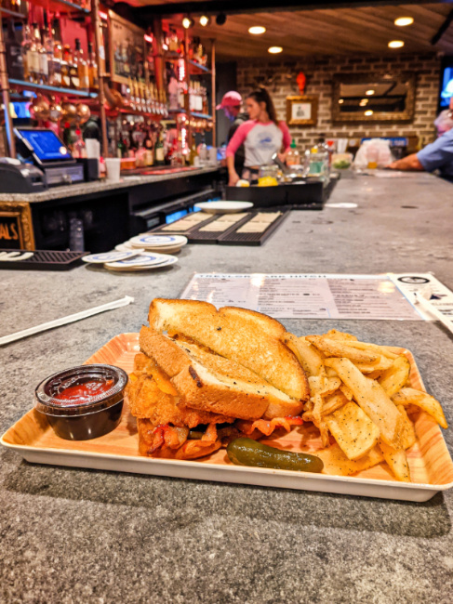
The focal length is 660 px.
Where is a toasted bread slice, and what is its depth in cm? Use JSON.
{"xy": [212, 379], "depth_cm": 45.0}
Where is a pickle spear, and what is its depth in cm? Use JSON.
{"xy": [271, 457], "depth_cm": 43.6}
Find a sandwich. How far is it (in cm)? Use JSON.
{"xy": [211, 379], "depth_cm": 44.9}
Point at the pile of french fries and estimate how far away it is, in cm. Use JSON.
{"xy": [361, 402], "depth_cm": 46.7}
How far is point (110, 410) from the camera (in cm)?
47.8
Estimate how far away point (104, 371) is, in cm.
52.8
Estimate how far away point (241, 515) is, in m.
0.42
